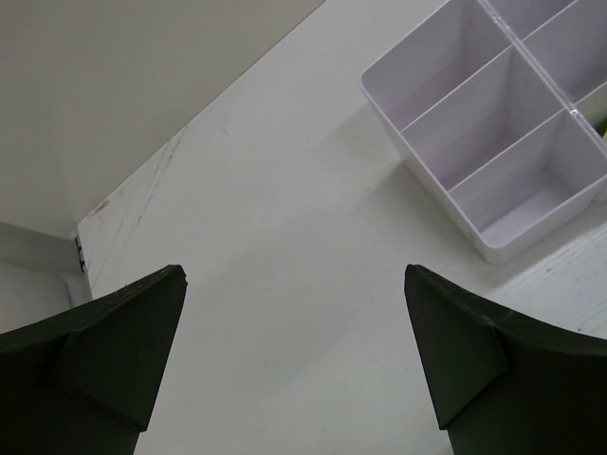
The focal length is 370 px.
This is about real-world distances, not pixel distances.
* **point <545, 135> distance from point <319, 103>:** 261 mm
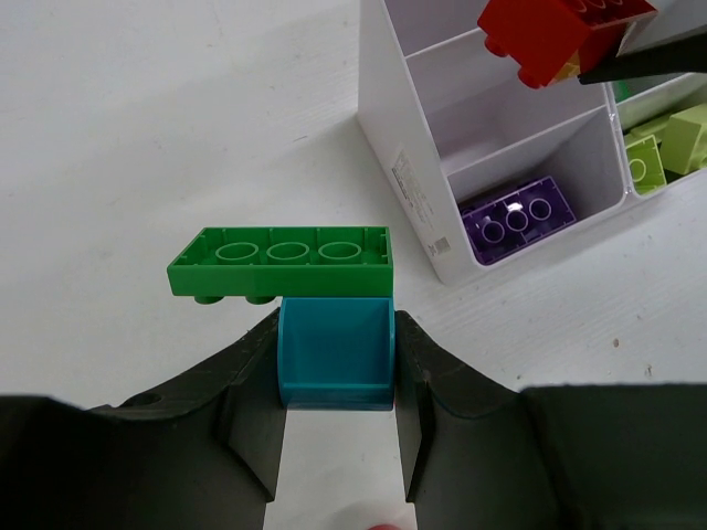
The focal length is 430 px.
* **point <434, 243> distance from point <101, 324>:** 214 mm
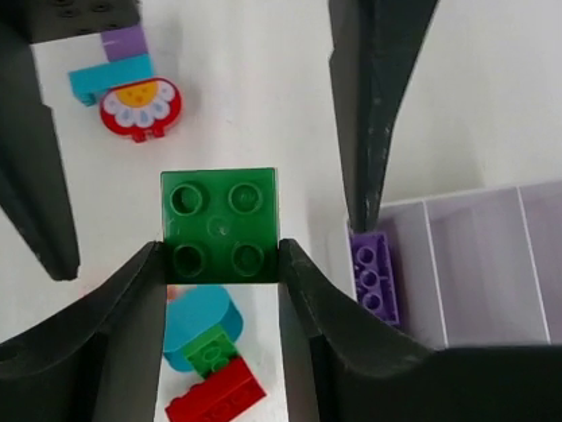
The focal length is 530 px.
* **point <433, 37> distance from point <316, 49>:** 104 mm
